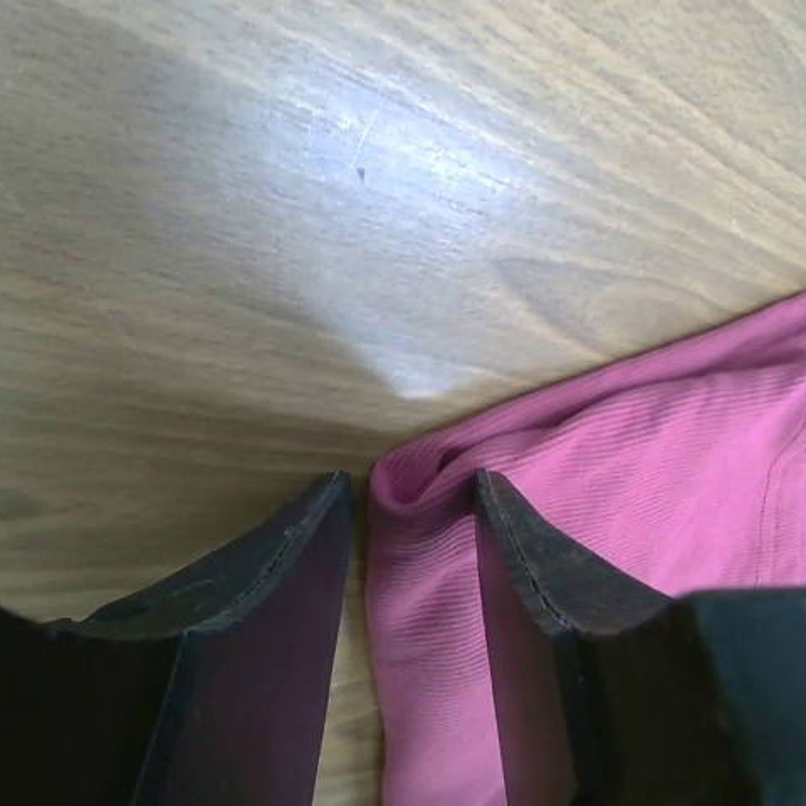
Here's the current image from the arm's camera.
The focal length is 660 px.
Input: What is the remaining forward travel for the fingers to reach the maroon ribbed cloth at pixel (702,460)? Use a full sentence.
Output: The approach depth from the fingertips to the maroon ribbed cloth at pixel (702,460) is about 29 millimeters.
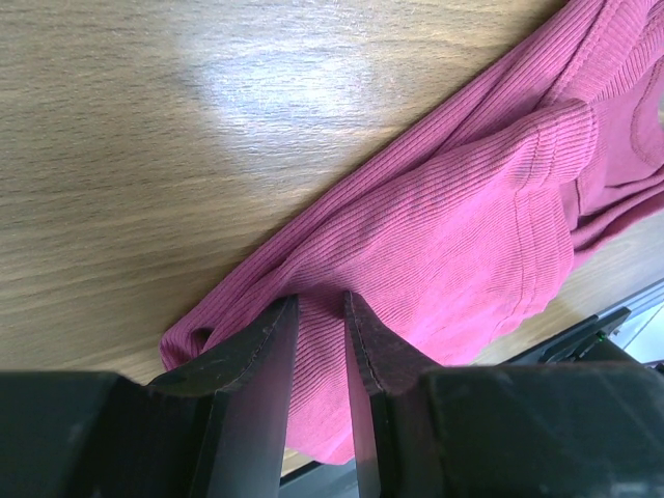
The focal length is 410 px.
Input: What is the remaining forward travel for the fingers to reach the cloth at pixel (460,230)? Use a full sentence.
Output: The approach depth from the fingertips to the cloth at pixel (460,230) is about 29 millimeters.
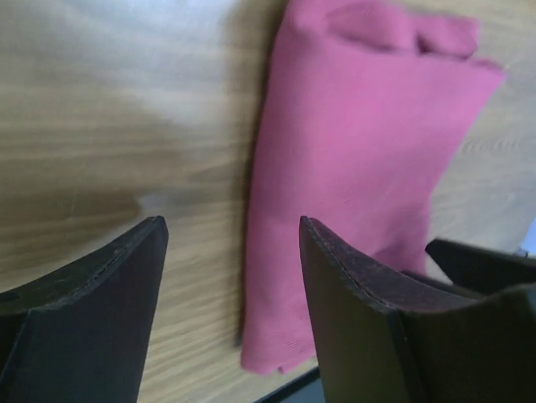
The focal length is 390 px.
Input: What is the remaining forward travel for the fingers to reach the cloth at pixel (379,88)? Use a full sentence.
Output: The approach depth from the fingertips to the cloth at pixel (379,88) is about 59 millimeters.
